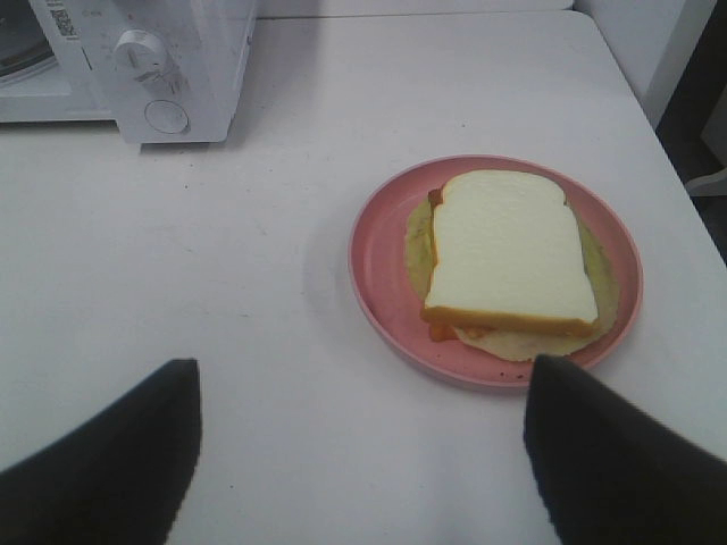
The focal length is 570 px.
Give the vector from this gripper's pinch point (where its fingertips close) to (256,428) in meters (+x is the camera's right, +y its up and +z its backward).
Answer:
(-0.068, -0.082, -0.241)

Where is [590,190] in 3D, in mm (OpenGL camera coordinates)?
(178, 47, -448)

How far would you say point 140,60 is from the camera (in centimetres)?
43.6

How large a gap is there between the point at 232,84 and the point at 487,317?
1.105ft

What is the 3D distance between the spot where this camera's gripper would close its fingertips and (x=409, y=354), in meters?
0.25

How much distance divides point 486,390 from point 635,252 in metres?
0.15

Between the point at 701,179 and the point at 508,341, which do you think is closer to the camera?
the point at 508,341

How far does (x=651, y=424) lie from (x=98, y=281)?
0.43 m

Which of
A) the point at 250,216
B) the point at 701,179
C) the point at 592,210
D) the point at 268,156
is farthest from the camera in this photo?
the point at 701,179

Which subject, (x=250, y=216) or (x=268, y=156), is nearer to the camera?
(x=250, y=216)

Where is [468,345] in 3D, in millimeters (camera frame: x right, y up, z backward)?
(72, -65, -388)

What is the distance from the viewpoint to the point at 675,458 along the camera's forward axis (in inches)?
3.12

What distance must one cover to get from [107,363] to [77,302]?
0.06 metres

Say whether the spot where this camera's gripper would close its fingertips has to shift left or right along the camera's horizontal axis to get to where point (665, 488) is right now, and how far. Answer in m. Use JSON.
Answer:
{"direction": "right", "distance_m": 0.038}

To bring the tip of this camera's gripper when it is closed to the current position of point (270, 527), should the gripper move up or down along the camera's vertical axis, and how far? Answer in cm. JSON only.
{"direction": "down", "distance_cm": 12.6}

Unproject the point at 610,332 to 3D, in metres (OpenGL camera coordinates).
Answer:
(0.163, -0.054, -0.377)

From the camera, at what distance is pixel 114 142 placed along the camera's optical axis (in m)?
0.55

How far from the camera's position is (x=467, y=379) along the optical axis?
1.156 ft

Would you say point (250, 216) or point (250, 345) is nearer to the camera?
point (250, 345)

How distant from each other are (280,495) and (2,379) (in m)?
0.21

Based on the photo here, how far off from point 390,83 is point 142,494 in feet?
1.83

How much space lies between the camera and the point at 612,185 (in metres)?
0.50

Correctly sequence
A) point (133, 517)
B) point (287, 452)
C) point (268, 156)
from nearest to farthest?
point (133, 517) → point (287, 452) → point (268, 156)

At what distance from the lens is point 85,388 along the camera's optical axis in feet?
1.25

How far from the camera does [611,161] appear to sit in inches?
20.30

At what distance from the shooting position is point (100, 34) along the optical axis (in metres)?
0.44

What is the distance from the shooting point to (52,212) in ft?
1.60
